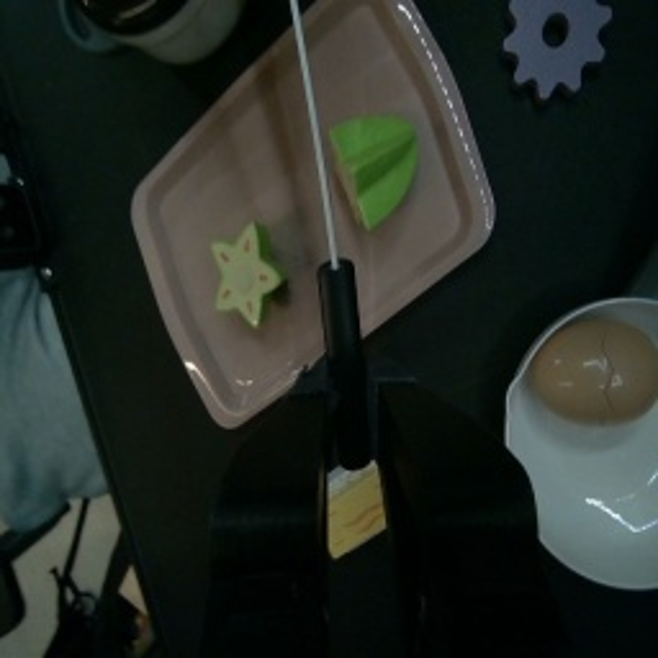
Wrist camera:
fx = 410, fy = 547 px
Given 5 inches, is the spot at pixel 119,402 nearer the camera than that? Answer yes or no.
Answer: no
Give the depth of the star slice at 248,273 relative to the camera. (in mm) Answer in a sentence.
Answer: Looking through the camera, the star slice at 248,273 is about 243 millimetres away.
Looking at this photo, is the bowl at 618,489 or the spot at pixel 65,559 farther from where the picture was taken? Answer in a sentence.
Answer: Of the two, the bowl at 618,489 and the spot at pixel 65,559, the farther is the spot at pixel 65,559.
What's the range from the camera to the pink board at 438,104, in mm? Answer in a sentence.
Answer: The pink board at 438,104 appears at a camera distance of 233 millimetres.
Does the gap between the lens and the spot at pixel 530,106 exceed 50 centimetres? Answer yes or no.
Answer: no
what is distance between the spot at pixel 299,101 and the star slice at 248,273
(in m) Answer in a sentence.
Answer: The distance from the spot at pixel 299,101 to the star slice at 248,273 is 0.092 metres.
